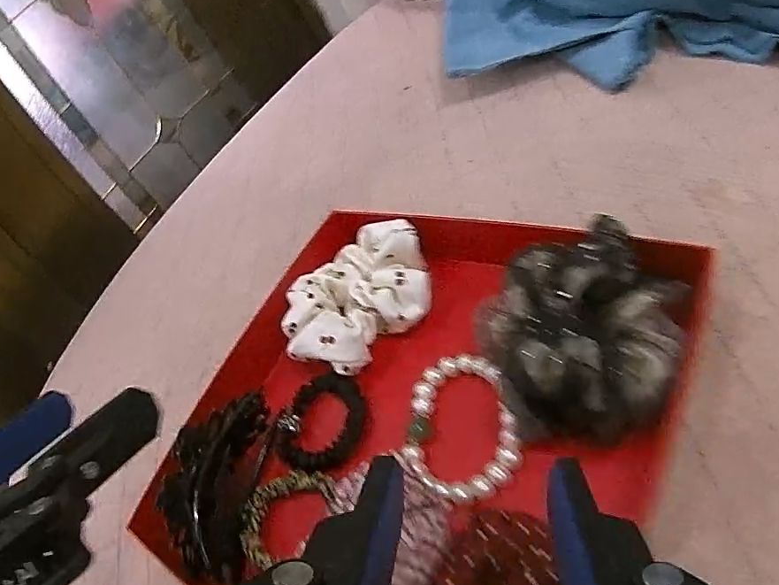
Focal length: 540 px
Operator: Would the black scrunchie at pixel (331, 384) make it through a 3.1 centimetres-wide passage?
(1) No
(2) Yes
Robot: 1
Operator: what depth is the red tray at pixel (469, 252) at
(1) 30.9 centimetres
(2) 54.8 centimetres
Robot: 1
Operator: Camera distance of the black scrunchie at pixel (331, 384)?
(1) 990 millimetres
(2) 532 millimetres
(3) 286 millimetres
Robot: 3
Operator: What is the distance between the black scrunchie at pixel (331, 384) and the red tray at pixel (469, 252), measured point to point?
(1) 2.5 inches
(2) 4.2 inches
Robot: 2
